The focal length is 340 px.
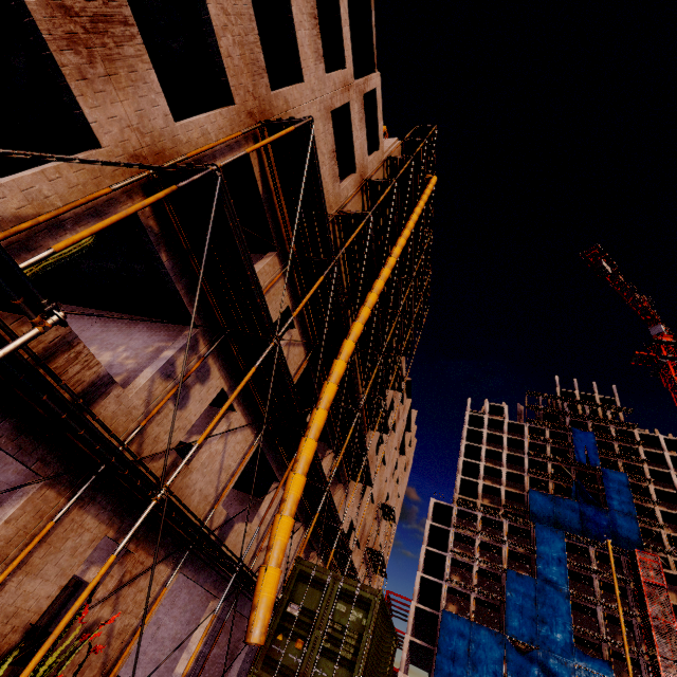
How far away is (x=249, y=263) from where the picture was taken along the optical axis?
7.06m

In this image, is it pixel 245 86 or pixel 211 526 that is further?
pixel 211 526

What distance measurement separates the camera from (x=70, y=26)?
5117 millimetres

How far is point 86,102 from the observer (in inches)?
214

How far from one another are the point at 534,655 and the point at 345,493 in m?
44.8

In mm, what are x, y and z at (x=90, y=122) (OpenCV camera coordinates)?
(-4062, -3542, 5543)

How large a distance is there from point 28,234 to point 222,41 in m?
6.30

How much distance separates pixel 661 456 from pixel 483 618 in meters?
47.8

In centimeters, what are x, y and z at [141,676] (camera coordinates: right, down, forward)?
(-761, 1304, 1306)

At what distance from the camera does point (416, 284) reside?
29.3 m

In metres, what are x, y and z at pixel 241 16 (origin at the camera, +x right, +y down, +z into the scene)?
(-2.35, -7.84, 8.23)

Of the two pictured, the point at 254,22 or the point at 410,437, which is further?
the point at 410,437

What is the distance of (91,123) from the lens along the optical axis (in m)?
5.56

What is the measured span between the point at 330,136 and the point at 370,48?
24.2 ft

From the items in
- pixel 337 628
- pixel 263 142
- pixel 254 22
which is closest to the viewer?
pixel 263 142

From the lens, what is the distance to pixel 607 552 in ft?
170

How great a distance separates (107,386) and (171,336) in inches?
107

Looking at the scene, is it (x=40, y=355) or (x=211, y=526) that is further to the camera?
(x=211, y=526)

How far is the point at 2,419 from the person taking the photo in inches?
198

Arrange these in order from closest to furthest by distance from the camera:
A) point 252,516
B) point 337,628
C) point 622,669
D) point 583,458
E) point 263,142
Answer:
1. point 263,142
2. point 337,628
3. point 252,516
4. point 622,669
5. point 583,458

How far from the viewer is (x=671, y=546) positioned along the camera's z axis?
57.5m

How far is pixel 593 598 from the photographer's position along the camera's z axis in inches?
1833

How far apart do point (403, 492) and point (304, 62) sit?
52.3 meters
